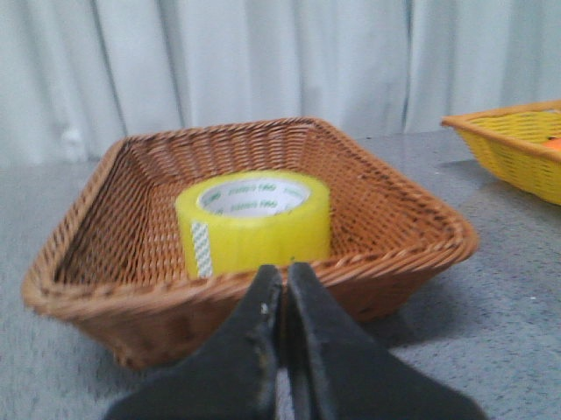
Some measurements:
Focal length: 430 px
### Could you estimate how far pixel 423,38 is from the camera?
about 636 mm

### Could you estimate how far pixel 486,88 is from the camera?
about 705 mm

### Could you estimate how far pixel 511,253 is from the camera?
about 347 mm

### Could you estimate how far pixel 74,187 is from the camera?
about 532 mm

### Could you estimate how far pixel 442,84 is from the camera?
about 681 mm

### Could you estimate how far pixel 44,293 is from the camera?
about 201 mm

